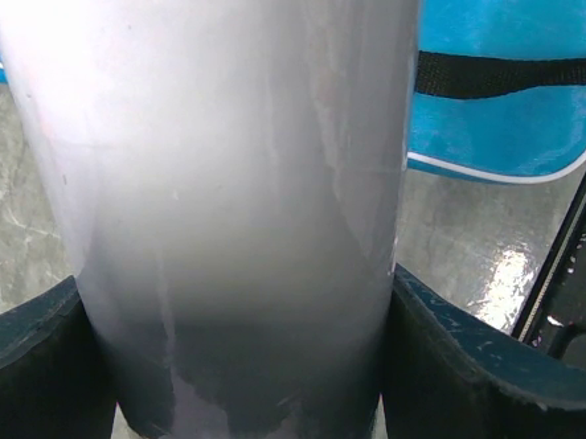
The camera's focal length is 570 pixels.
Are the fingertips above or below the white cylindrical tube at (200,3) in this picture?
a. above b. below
b. below
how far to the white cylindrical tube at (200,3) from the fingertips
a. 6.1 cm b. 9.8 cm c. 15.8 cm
b. 9.8 cm
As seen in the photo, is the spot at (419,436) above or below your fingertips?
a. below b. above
a. below
